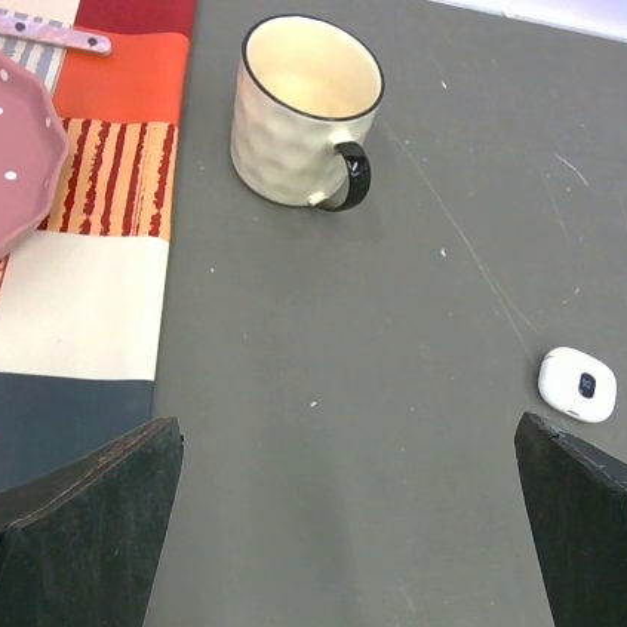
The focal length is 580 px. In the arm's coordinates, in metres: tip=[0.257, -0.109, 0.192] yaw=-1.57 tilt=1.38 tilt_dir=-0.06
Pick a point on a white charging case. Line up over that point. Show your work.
White charging case: at (577, 384)
Going straight down, the gripper lands at: (250, 552)
Error right in the picture ≈ 0.202 m
Error up in the picture ≈ 0.112 m
Picture right, in the arm's axes = (cos(yaw), sin(yaw)) = (cos(-1.57), sin(-1.57)) = (0.001, -1.000)
Picture up, in the arm's axes = (-sin(yaw), cos(yaw)) = (1.000, 0.001)
Move = error right × picture right + error up × picture up = 0.202 × (0.001, -1.000) + 0.112 × (1.000, 0.001) = (0.112, -0.202) m
Goal = tip + move = (0.257, -0.109) + (0.112, -0.202) = (0.369, -0.311) m
Distance to move = √(0.112² + (-0.202)²) = 0.231 m
Lined up before moving (within 0.02 m)? 0.231 ≥ 0.02, so no
